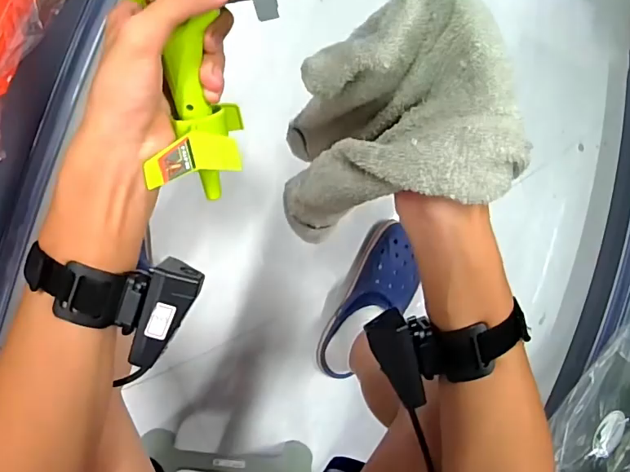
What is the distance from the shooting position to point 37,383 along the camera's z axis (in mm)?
255

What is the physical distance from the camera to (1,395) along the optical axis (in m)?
0.26

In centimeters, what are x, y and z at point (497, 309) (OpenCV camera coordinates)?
(11.8, 4.5, 30.1)

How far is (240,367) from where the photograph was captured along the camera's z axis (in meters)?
0.91

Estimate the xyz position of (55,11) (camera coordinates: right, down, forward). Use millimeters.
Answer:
(-374, -349, 632)

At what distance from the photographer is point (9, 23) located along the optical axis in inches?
23.31

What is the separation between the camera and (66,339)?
0.26m

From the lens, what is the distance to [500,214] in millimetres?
1044

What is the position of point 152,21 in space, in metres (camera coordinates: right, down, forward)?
(-0.077, -0.110, 0.228)

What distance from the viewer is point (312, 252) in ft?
3.05

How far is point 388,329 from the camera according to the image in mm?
332

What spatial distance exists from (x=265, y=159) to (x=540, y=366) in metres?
0.78

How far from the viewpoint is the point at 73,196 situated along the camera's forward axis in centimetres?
25.9
